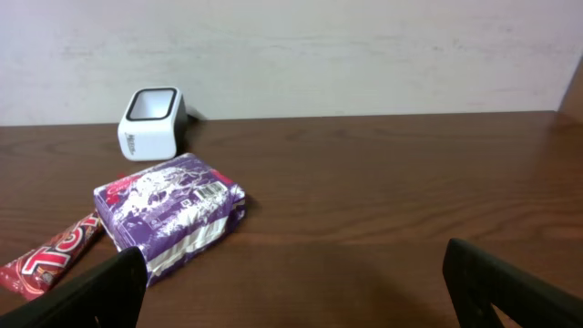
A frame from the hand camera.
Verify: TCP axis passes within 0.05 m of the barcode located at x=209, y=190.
No
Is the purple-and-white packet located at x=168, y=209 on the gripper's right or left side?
Left
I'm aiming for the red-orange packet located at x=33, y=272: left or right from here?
Left
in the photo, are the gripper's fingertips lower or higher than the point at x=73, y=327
Higher
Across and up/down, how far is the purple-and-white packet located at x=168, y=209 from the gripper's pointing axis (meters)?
0.115 m to the left; 0.086 m down
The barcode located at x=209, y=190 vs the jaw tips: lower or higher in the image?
Higher
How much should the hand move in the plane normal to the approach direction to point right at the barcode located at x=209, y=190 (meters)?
0.083 m to the left; 0.082 m down
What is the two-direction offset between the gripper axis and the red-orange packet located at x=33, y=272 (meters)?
0.234 m to the left; 0.132 m down
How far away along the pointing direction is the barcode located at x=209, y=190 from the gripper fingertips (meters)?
0.194 m
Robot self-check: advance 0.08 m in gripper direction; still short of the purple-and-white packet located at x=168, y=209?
Yes
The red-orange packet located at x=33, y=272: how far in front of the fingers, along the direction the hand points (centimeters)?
12.8 cm
